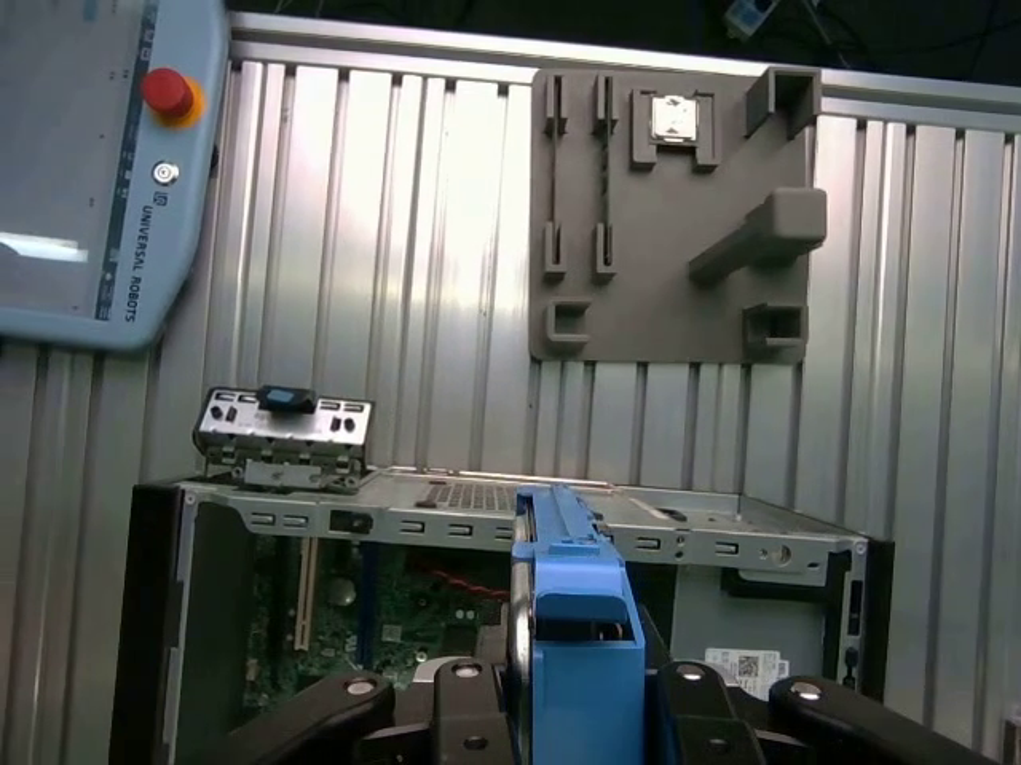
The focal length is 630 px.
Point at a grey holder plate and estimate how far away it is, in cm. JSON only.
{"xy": [672, 238], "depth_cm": 46.3}
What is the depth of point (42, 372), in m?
0.450
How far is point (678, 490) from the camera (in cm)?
46.1
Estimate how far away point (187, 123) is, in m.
0.423
